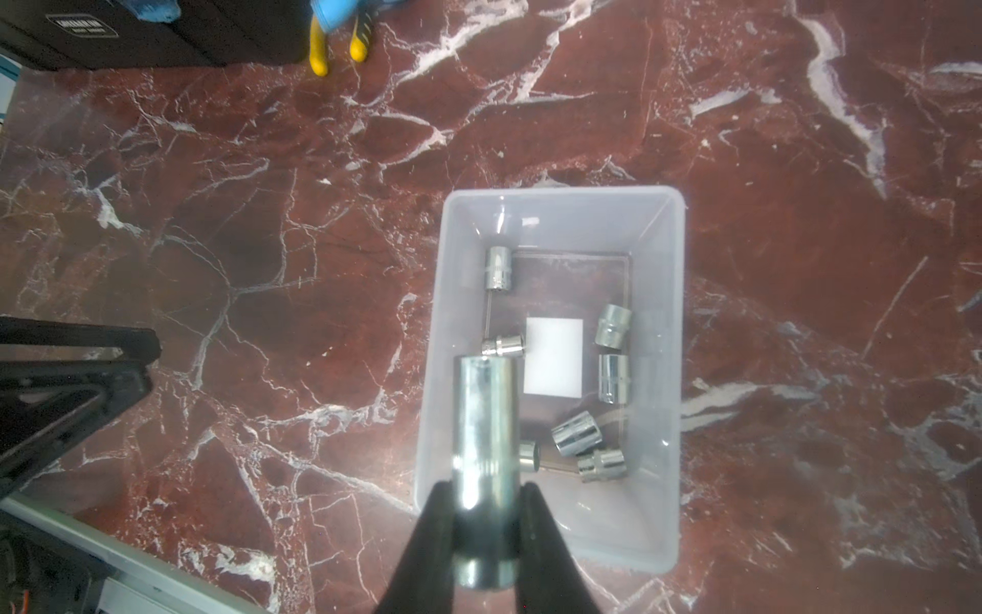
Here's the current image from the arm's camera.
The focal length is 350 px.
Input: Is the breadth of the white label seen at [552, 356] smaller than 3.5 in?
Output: yes
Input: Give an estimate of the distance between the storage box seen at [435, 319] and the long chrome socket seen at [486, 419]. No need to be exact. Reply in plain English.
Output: Between the storage box seen at [435, 319] and the long chrome socket seen at [486, 419], the distance is 4 in.
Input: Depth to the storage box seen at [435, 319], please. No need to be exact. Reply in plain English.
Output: Relative to the camera, the storage box seen at [435, 319] sits at a depth of 6 in.
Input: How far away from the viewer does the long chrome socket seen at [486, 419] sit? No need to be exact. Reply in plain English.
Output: The estimated depth of the long chrome socket seen at [486, 419] from the camera is 3 in.
